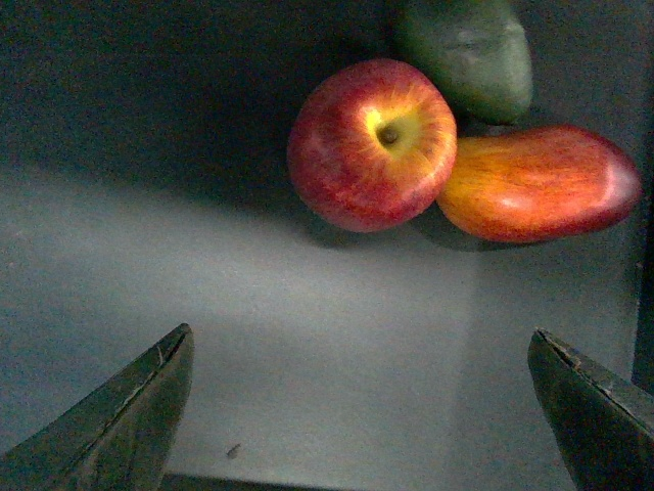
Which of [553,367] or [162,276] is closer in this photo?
[553,367]

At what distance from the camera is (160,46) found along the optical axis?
0.22 meters

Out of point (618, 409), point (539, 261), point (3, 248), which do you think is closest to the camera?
point (618, 409)

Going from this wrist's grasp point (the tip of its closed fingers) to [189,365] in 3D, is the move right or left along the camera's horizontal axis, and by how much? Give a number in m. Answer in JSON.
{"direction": "left", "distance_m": 0.041}

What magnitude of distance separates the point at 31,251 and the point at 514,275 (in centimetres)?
27.2

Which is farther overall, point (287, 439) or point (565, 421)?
point (287, 439)

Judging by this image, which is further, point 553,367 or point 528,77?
point 528,77

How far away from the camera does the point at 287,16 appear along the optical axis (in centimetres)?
23.2

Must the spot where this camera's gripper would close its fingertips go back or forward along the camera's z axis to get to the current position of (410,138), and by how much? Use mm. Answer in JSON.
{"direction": "forward", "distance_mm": 77}

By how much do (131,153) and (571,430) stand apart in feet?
0.71

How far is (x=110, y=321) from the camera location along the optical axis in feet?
0.68

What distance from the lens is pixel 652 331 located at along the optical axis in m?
0.27

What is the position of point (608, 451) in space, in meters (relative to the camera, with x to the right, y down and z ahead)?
(0.053, 0.038, 0.075)

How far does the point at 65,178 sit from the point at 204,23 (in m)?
0.11

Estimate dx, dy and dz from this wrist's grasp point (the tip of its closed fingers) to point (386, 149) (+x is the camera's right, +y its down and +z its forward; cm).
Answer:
(1.8, -6.6, 7.6)

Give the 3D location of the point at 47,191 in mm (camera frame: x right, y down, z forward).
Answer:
(-140, -29, 203)

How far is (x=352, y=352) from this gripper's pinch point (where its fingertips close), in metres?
0.14

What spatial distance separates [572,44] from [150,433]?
0.33 metres

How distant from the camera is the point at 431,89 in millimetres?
182

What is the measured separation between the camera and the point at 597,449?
78 mm

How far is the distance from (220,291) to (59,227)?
86 mm

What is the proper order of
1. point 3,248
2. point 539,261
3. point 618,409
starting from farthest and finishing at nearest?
point 539,261 > point 3,248 > point 618,409

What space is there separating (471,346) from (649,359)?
126 millimetres

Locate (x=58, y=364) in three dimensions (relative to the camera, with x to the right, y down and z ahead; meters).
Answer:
(-0.135, 0.057, 0.202)

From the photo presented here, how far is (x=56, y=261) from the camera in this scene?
20.3 cm

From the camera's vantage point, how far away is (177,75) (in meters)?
0.22

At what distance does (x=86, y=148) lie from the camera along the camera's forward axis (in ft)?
0.68
